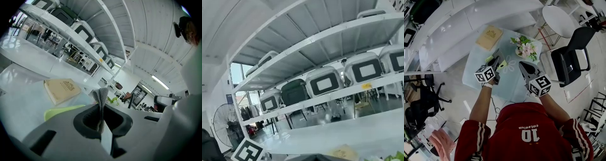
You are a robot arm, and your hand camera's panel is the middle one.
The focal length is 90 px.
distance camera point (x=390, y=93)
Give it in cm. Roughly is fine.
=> 267 cm
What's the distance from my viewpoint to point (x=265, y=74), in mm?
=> 1079 mm
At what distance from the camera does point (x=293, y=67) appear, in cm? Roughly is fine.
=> 114 cm
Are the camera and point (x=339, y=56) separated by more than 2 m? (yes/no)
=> no
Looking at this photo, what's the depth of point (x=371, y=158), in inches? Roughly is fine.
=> 7 in
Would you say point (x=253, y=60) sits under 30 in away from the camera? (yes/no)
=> no
